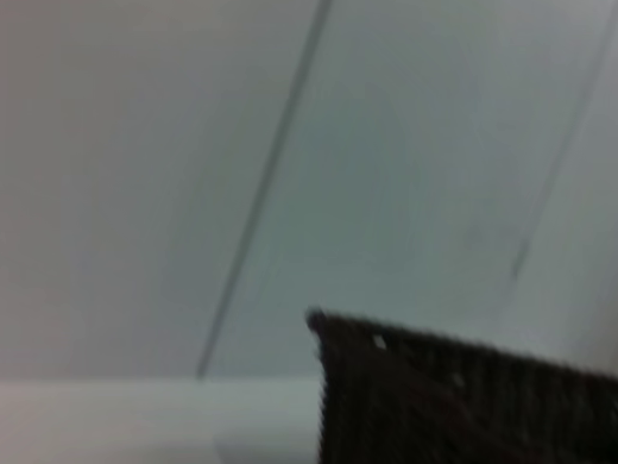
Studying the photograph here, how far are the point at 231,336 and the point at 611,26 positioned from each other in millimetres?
488

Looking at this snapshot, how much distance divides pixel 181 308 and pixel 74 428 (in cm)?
11.5

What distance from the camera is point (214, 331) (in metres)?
0.53

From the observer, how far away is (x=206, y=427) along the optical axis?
46.6 centimetres

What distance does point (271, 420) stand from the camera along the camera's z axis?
510mm

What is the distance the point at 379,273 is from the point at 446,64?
0.18 m

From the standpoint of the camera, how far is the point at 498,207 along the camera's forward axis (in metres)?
0.69

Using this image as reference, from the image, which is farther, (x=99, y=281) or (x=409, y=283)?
(x=409, y=283)

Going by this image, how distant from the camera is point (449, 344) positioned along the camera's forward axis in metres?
0.45

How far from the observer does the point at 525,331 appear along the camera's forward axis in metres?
0.80

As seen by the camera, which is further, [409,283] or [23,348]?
[409,283]

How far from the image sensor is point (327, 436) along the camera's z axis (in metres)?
0.38

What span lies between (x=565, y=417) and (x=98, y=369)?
314mm

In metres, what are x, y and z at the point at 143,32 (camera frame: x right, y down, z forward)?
(-0.095, -0.114, 0.412)

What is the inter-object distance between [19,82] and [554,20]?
1.568 feet

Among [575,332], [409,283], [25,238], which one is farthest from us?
[575,332]

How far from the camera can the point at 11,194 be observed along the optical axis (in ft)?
1.31

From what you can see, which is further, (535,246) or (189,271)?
(535,246)

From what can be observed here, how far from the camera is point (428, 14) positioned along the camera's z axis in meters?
0.55

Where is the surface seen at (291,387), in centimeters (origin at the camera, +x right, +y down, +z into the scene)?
(-1.4, 12.5, 58.3)

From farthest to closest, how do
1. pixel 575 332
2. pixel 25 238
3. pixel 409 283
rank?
pixel 575 332 > pixel 409 283 > pixel 25 238

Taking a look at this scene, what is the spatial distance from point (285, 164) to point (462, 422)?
0.881ft

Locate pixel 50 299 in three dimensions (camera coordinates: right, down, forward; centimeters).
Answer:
(-15.7, 4.1, 43.5)
